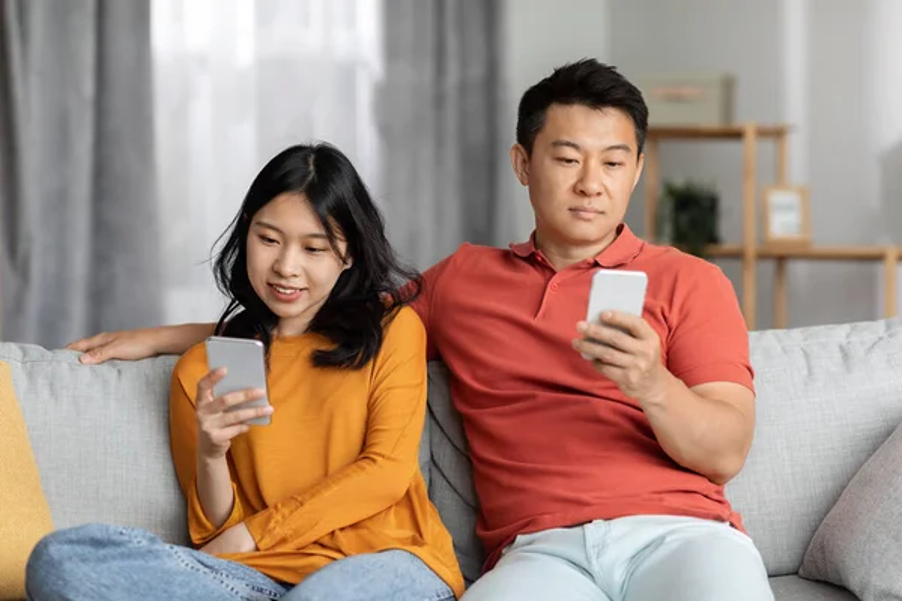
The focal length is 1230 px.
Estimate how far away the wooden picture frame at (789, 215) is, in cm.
415.2
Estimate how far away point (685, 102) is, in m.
4.398
